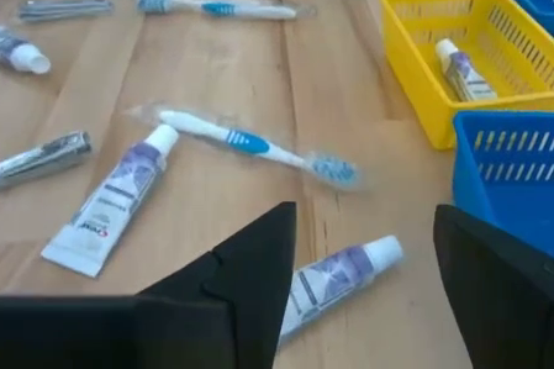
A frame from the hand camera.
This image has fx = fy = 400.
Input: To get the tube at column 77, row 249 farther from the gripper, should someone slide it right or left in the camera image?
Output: Left
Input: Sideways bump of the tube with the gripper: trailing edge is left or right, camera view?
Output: Right
